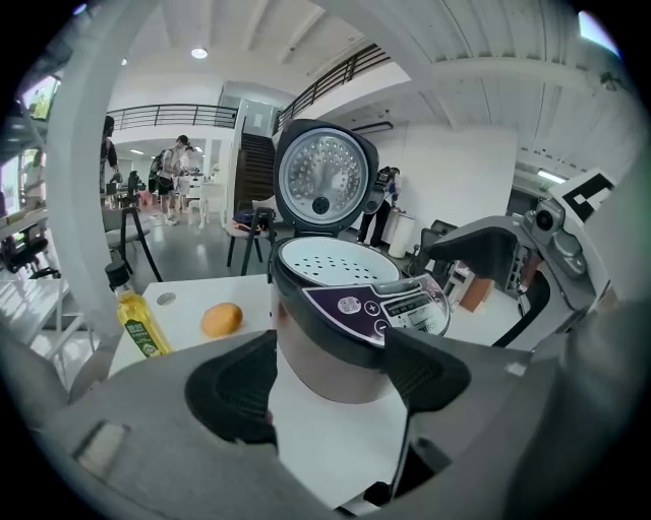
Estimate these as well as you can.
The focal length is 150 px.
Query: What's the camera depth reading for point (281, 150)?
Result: 27cm
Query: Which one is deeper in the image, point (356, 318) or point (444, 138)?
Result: point (444, 138)
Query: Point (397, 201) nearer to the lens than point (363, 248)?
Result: no
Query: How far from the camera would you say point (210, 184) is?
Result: 197cm
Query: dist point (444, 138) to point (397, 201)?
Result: 146cm
